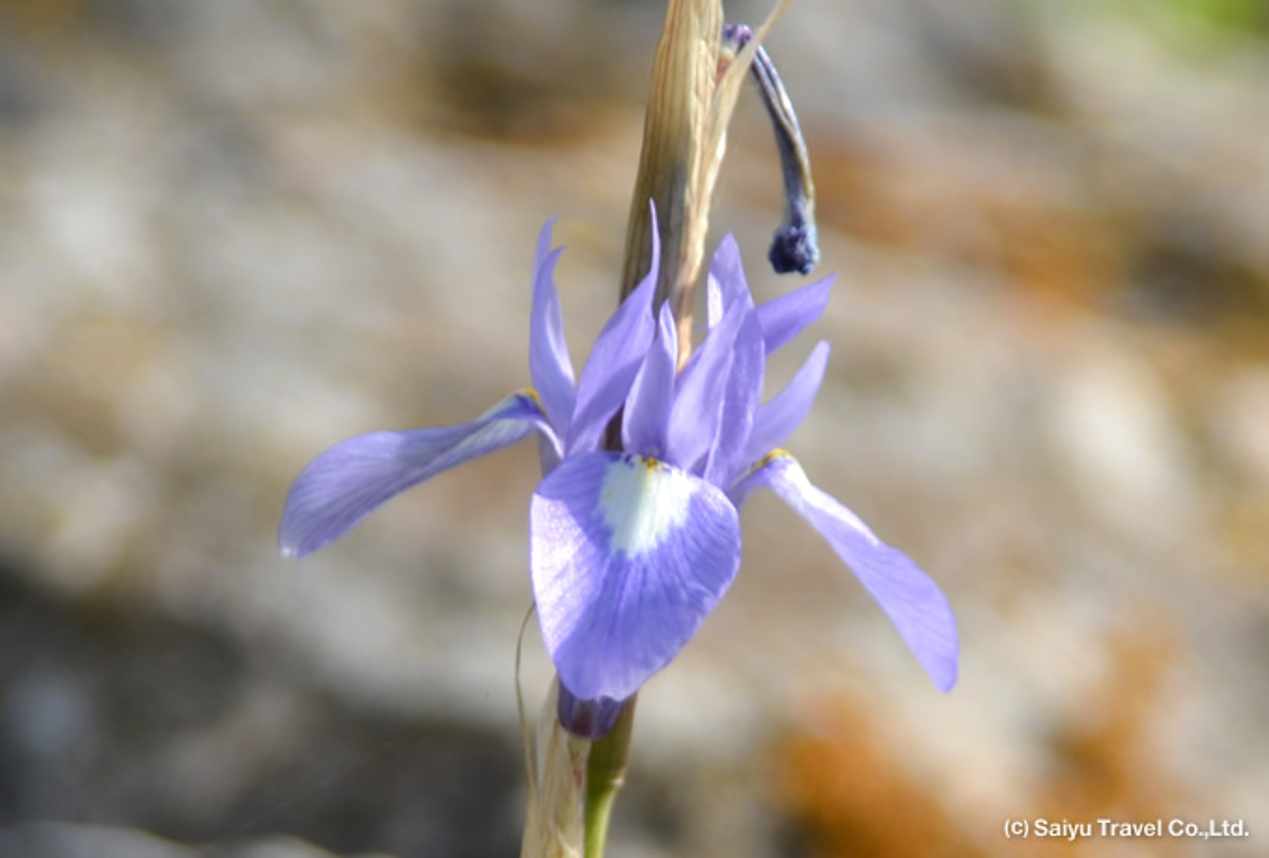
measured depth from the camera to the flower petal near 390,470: 10cm
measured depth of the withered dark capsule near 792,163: 10cm
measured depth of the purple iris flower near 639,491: 9cm
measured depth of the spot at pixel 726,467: 10cm
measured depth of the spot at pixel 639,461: 10cm
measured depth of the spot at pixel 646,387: 10cm
